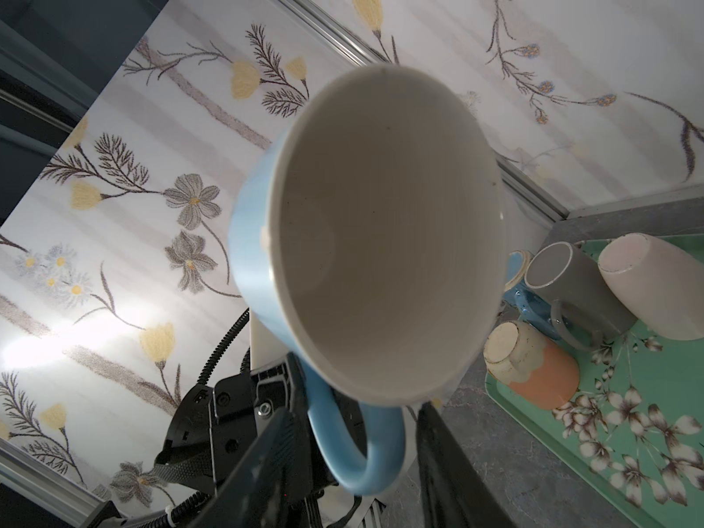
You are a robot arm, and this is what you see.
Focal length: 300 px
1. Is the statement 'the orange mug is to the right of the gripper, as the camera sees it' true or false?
True
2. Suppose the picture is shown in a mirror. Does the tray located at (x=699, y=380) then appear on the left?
Yes
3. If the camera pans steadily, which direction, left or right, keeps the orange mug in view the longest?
Right
